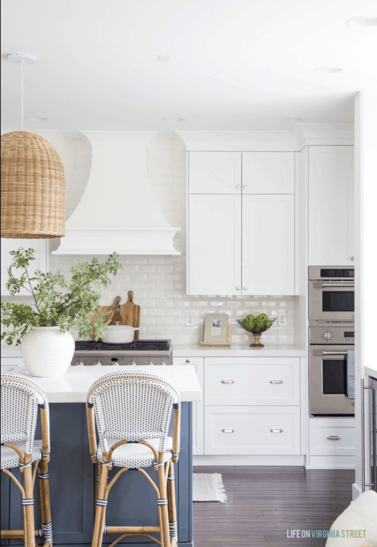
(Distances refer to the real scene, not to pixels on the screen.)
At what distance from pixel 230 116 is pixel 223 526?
9.43 feet

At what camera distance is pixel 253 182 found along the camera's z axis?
4375mm

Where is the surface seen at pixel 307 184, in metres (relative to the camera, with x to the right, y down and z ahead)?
(0.97, -0.73, 4.20)

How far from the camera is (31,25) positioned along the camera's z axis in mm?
2498

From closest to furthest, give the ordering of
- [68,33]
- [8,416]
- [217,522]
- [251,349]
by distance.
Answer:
[8,416]
[68,33]
[217,522]
[251,349]

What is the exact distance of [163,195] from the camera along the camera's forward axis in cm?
470

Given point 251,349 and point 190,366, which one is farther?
point 251,349

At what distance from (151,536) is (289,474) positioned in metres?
1.73

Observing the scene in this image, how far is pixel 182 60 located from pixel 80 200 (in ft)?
5.79

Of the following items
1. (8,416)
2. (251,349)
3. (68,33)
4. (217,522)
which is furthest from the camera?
(251,349)

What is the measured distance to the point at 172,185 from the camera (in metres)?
4.70

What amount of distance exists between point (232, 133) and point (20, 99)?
1745mm

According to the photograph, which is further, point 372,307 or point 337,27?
point 372,307

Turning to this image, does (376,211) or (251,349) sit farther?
(251,349)

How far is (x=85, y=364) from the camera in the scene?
3.98 meters

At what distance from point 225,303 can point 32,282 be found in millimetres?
1727

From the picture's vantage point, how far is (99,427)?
88.1 inches

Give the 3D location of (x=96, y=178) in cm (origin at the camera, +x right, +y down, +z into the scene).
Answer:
(-77, -80, 432)

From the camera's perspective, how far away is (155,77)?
316cm

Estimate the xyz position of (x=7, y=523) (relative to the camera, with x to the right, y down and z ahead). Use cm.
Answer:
(-89, 123, 251)

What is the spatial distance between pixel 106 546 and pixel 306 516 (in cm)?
127

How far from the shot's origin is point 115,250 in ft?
13.9

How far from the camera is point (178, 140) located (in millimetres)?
4582
